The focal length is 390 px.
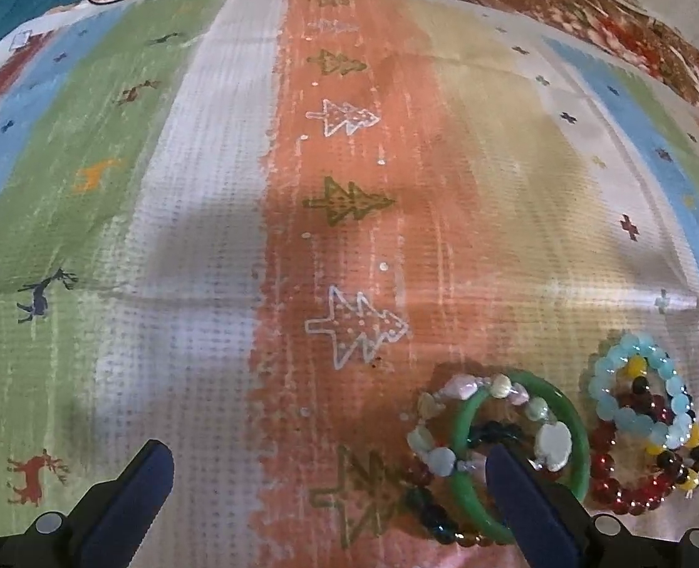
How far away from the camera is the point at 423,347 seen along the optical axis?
0.156 metres

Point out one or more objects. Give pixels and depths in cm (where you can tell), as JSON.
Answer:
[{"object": "striped cloth", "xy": [222, 312], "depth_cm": 14.8}, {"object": "green bangle", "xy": [577, 425]}, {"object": "pastel shell bracelet", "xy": [550, 445]}]

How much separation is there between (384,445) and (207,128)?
0.189m

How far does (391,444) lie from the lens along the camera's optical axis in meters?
0.136

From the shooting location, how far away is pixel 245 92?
21.7cm

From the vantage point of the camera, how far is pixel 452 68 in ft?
0.878

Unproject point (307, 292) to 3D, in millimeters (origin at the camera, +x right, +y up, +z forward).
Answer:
(-18, -3, 160)

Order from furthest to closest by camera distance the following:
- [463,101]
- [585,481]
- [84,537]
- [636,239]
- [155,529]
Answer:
1. [463,101]
2. [636,239]
3. [585,481]
4. [155,529]
5. [84,537]

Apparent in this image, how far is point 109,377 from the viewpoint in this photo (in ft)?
0.415

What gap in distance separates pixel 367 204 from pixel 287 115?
0.261 ft

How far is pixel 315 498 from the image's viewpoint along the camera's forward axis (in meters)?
0.121

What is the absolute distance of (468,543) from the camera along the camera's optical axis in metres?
0.118

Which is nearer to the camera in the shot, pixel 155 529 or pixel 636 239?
pixel 155 529

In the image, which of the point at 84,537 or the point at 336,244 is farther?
the point at 336,244

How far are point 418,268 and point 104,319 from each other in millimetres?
138

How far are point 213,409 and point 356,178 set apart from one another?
0.130 m

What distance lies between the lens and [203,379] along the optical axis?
0.442ft

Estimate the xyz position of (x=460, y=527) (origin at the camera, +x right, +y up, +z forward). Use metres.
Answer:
(0.044, -0.091, 0.121)
